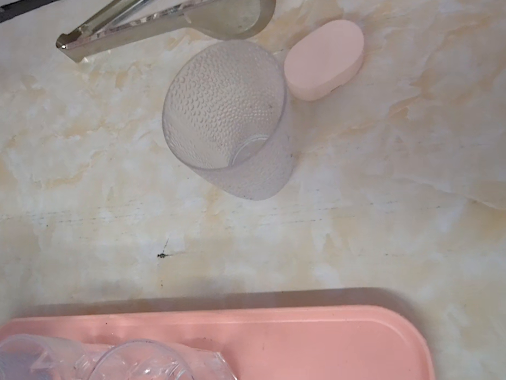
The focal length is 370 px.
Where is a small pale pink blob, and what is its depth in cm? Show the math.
Pixel: (324, 60)
Edges: (309, 33), (340, 85)
Size in pixels = √((340 - 309)² + (85 - 33)²) = 61 px
Real size ≈ 4.4 cm
Distance = focal length × real size / size in pixels = 370 × 4.4 / 61 = 26.7 cm
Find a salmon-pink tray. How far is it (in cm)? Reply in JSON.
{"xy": [331, 367], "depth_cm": 25.2}
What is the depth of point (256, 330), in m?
0.276
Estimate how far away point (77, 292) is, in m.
0.350
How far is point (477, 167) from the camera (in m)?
0.243
